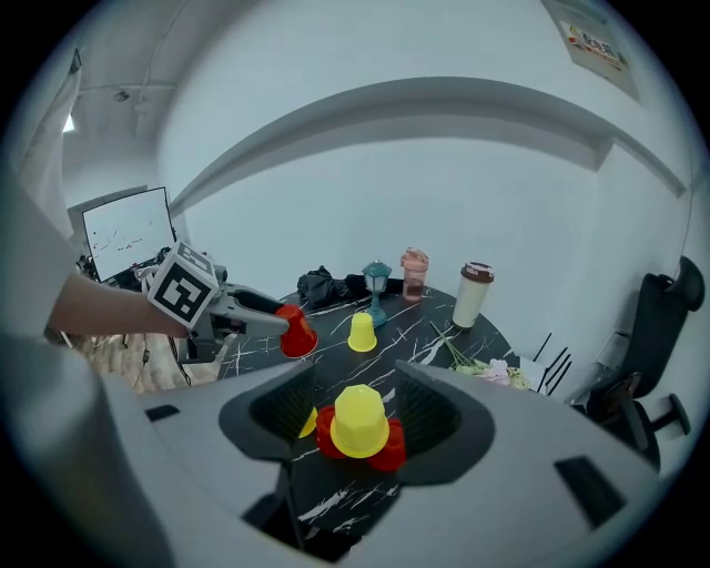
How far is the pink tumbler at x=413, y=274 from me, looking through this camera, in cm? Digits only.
55.6
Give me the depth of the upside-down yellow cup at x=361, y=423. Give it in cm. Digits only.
12.7
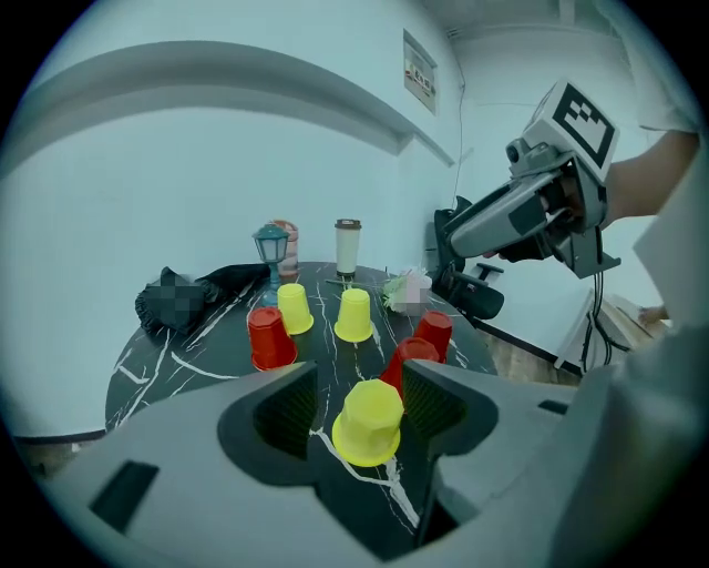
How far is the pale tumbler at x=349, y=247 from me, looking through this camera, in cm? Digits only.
54.1
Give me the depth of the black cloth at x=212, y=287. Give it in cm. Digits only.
33.7
